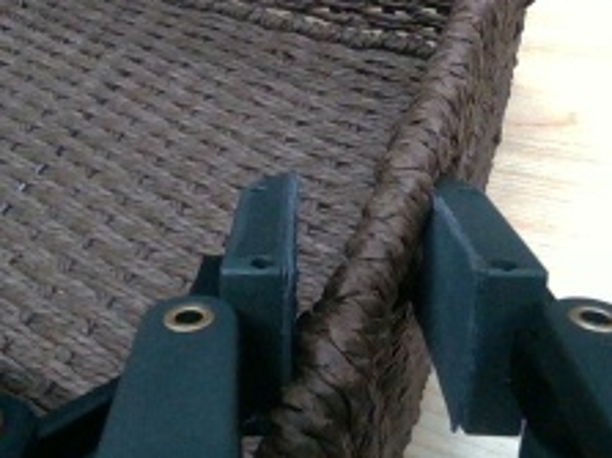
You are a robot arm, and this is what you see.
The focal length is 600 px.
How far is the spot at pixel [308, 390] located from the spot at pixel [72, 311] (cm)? ~17.5 cm
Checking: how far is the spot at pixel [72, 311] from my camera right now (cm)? ~22.3 cm
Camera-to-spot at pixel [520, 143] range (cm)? ~25.6 cm
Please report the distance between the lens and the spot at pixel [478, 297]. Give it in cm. ~7.3 cm
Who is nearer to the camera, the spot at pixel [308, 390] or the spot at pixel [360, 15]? the spot at pixel [308, 390]
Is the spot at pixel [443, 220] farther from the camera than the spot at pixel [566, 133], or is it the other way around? the spot at pixel [566, 133]
